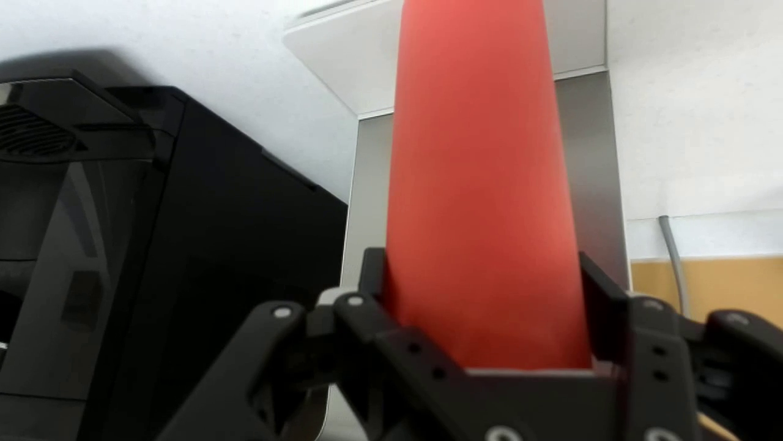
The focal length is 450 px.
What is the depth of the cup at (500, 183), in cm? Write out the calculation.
True size ≈ 5.9 cm
Endpoints: (389, 190), (567, 180)
Size in the image = √((567 - 389)² + (190 - 180)²) = 178 px
Depth = focal length · true size / size in the image = 450 · 5.9 / 178 = 14.9 cm
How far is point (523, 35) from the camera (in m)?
0.16
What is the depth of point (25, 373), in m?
0.30
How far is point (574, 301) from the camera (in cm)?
13.3
